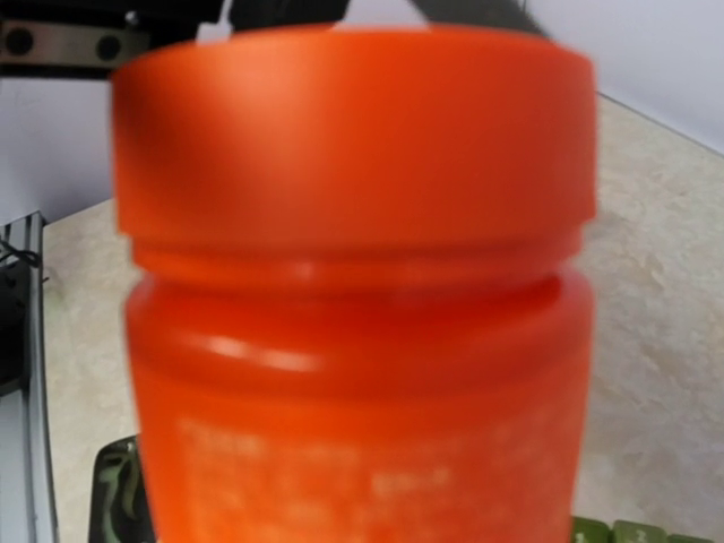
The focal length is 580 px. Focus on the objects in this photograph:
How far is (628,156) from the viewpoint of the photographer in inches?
23.01

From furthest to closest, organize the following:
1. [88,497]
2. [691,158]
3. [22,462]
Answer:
[691,158] > [22,462] > [88,497]

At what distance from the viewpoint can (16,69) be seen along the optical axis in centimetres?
10.2

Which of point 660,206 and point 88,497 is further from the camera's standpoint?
point 660,206

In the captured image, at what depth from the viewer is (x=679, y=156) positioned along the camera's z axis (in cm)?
57.1

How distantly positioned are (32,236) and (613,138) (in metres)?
0.701

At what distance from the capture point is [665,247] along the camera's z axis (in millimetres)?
469

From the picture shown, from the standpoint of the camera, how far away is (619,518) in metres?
0.303

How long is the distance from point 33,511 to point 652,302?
1.601 feet

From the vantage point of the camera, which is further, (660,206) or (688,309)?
(660,206)

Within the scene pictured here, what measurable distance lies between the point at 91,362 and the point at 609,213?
19.19 inches

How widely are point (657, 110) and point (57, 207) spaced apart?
78.5cm

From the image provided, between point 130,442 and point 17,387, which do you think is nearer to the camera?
point 130,442

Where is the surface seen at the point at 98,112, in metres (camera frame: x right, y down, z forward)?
(-0.316, -0.196, 0.660)

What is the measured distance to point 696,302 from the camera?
416 millimetres

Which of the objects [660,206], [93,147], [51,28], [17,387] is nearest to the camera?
[51,28]

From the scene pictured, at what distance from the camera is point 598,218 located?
51.3 centimetres

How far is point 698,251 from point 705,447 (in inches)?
7.90

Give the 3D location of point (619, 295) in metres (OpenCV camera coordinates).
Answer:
(0.209, 0.019, 0.435)

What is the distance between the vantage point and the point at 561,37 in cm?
78.1

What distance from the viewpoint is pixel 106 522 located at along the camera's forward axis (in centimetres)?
32.5

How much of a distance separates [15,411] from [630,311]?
505 mm

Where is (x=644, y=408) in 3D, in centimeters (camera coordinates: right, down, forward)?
(19.2, 9.1, 35.5)
